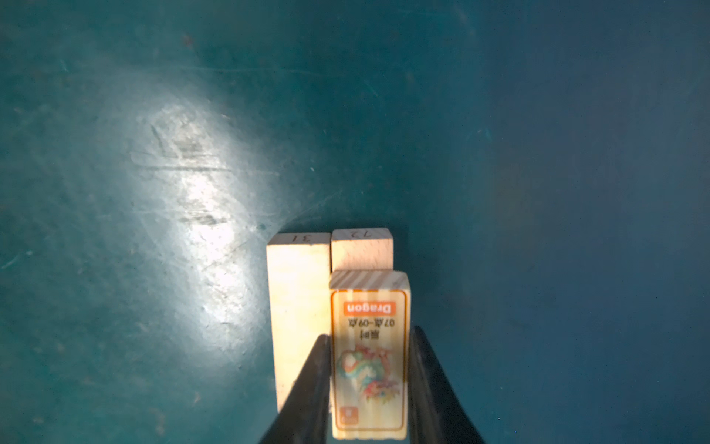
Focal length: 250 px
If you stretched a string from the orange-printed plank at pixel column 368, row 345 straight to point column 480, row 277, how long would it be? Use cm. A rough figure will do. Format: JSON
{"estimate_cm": 6}

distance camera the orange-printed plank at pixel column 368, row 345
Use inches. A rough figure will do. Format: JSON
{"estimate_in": 4}

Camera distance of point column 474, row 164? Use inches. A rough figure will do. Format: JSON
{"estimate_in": 4}

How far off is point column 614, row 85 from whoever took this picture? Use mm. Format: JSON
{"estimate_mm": 105}

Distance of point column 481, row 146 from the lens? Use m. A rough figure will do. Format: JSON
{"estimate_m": 0.11}

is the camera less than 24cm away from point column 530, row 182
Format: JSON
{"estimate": true}

